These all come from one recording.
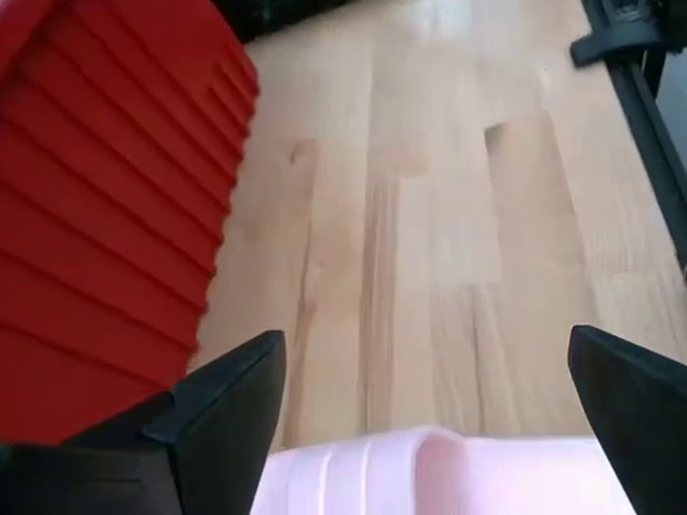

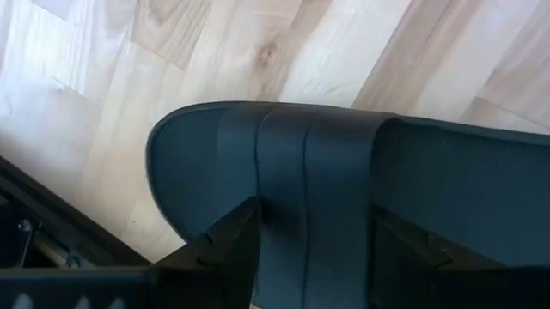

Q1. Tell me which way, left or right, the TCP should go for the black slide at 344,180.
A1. Right, that's it.

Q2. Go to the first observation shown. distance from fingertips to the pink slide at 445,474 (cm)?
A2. 12.3 centimetres.

